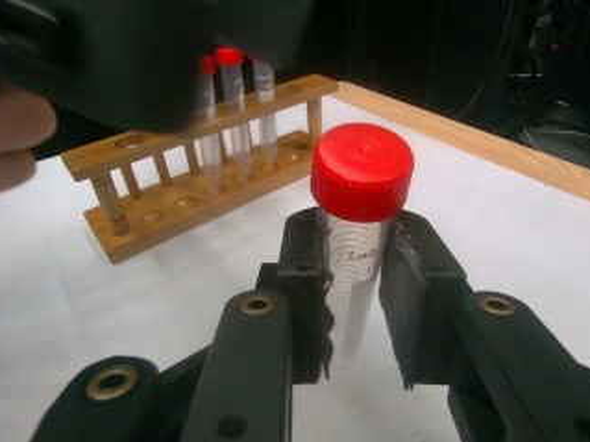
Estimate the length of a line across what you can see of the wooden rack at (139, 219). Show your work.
Real size ~ 21.6 cm
Opposite edges: (101, 203), (321, 121)
Size in the image = sqrt((321 - 101)**2 + (203 - 121)**2) = 235 px
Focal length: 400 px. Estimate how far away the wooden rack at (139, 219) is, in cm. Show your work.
Distance = focal length * real size / size in the image = 400 * 21.6 / 235 = 36.8 cm
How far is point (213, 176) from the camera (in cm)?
36.1
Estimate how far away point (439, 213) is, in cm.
35.4
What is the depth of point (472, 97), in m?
1.469
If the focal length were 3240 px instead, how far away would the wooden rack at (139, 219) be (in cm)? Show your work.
Distance = focal length * real size / size in the image = 3240 * 21.6 / 235 = 297.8 cm
